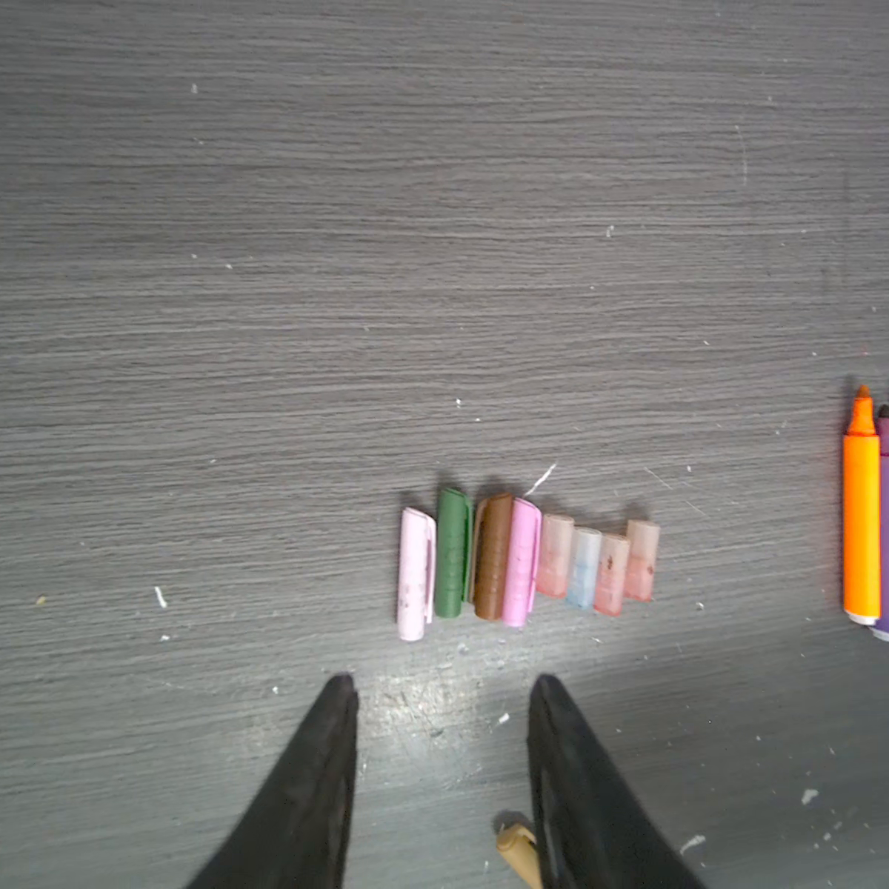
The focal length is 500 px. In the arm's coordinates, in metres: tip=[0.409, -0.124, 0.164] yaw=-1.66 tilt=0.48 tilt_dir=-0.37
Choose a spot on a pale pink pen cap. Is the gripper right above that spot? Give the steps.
Pale pink pen cap: at (418, 526)
Spot straight below the gripper: (388, 535)
Error right in the image ~ 0.013 m
Error up in the image ~ 0.006 m
Image right, in the arm's axes = (cos(yaw), sin(yaw)) = (cos(-1.66), sin(-1.66)) = (-0.089, -0.996)
Image up, in the arm's axes = (-sin(yaw), cos(yaw)) = (0.996, -0.089)
Move = error right * image right + error up * image up = 0.013 * (-0.089, -0.996) + 0.006 * (0.996, -0.089) = (0.005, -0.013) m
New position = tip + move = (0.409, -0.124) + (0.005, -0.013) = (0.414, -0.137) m
Length of the move = sqrt(0.005**2 + (-0.013)**2) = 0.014 m
Lined up (within 0.02 m)? 0.014 < 0.02, so yes
